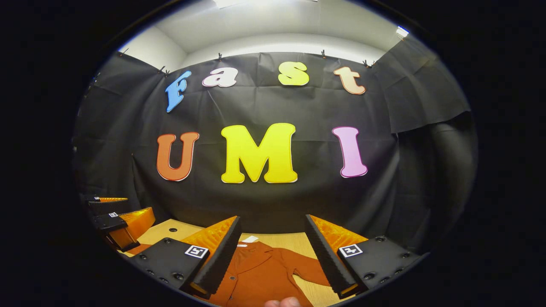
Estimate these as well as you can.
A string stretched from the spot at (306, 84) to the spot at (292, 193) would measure 70.2cm.
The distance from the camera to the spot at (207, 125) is 63.6cm.
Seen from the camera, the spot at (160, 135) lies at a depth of 58.7cm.
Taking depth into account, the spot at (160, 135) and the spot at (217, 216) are 61.8cm apart.
